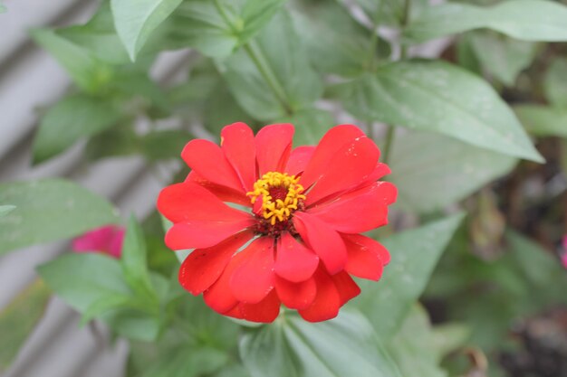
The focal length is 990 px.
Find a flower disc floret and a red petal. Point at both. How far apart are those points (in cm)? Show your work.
Flower disc floret: at (277, 195), depth ≈ 27.8 cm
Red petal: at (195, 205), depth ≈ 27.0 cm
Gap across the image ≈ 2.3 cm
Depth gap = 27.8 - 27.0 = 0.8 cm
Distance = √(gap across the image² + depth gap²) = √(2.3² + 0.8²) = 2.4 cm
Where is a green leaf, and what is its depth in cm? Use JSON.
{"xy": [439, 106], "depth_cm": 35.6}
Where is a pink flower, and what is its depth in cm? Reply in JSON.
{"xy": [101, 240], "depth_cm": 42.3}
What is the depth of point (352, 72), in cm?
39.9
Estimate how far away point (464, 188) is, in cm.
43.0
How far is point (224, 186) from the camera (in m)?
0.281
